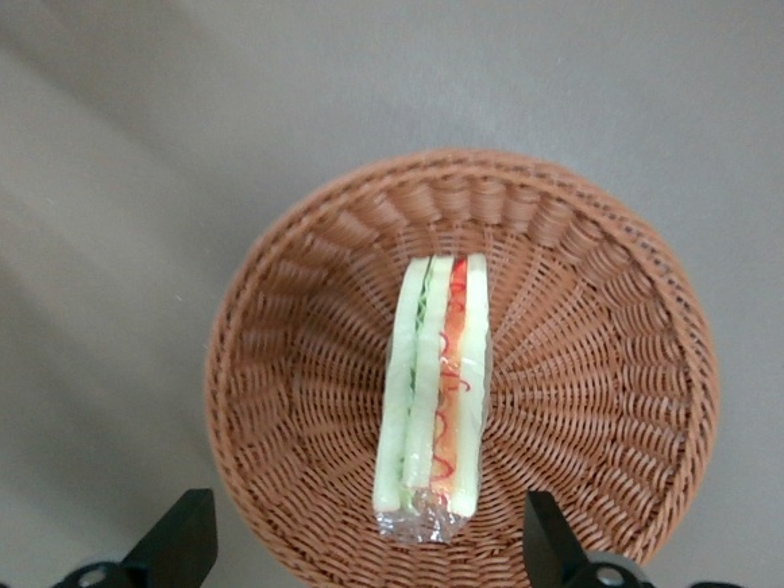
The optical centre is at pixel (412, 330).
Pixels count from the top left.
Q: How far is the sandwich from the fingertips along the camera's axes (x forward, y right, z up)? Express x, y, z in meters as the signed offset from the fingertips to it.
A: (0.086, 0.023, 0.024)
